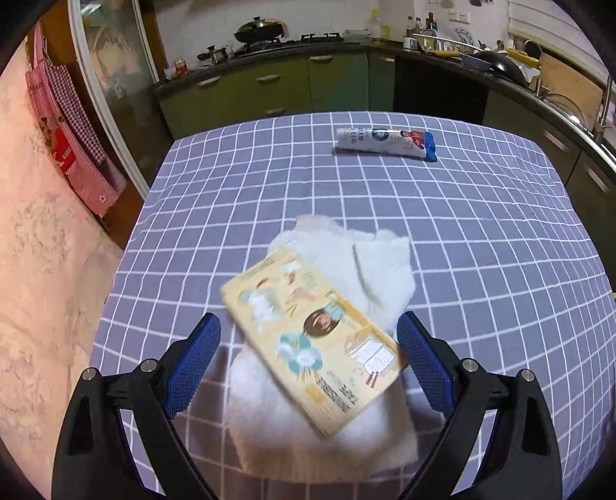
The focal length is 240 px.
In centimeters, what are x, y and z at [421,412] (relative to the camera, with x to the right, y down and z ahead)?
(6.6, 9.0, 10.0)

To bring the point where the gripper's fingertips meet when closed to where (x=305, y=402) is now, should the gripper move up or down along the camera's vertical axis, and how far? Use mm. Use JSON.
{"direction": "down", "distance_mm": 34}

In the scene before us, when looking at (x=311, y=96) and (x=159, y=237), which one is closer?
(x=159, y=237)

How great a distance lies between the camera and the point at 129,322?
0.155 m

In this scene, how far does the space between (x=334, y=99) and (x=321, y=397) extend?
150.4 centimetres

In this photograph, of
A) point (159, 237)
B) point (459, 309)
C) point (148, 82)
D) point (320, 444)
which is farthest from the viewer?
point (148, 82)

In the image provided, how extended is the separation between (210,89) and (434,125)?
1.219 m

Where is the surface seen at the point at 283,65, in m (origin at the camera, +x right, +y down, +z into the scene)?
(-0.118, -1.029, 0.988)

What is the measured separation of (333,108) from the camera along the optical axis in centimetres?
124.9

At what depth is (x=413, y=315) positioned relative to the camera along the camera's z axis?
10.2cm

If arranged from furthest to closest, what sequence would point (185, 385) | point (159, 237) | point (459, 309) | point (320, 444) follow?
1. point (159, 237)
2. point (459, 309)
3. point (320, 444)
4. point (185, 385)

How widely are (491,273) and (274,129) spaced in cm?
29.6

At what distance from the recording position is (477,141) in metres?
0.247

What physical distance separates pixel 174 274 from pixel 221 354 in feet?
0.280

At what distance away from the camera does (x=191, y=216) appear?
22.2cm

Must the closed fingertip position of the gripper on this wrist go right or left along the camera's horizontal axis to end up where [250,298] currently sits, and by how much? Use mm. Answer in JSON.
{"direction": "left", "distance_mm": 32}

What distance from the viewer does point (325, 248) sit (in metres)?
0.169

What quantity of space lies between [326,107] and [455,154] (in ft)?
4.102

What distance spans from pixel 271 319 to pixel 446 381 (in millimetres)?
92

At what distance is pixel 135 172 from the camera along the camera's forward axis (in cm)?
69.4

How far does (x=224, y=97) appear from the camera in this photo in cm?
103.4

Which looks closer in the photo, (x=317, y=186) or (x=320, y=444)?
(x=320, y=444)

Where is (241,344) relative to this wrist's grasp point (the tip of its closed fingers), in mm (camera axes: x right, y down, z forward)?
(-41, 23, 9)

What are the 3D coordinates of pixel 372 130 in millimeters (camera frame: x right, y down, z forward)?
(75, -138, 232)

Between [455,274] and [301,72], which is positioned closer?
[455,274]

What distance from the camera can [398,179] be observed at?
220 mm

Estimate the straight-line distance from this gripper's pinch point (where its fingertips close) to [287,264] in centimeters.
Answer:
3.6
